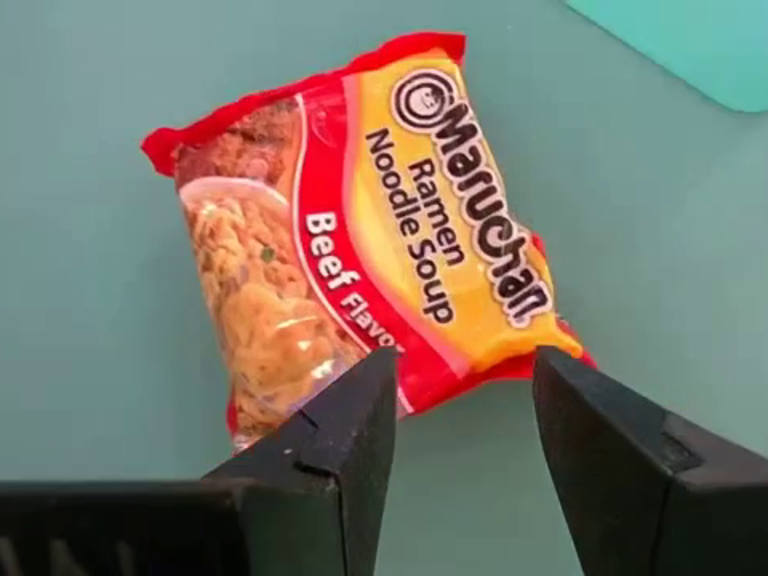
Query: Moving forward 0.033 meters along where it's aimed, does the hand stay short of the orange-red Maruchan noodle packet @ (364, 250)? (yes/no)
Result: Yes
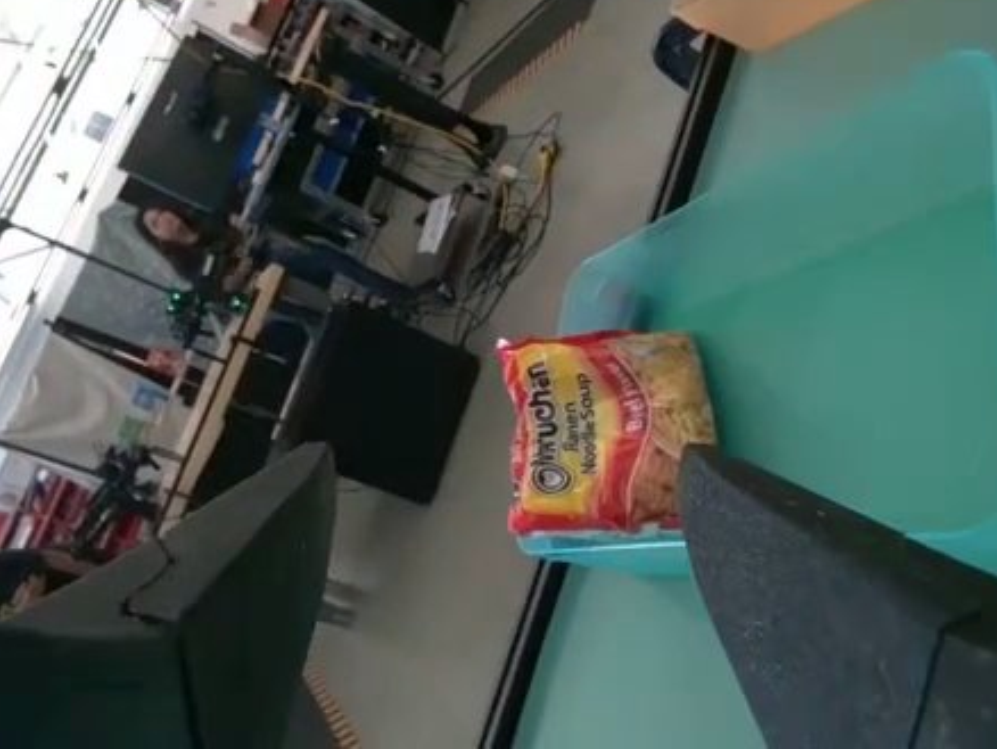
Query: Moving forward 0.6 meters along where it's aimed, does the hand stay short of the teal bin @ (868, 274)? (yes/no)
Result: No
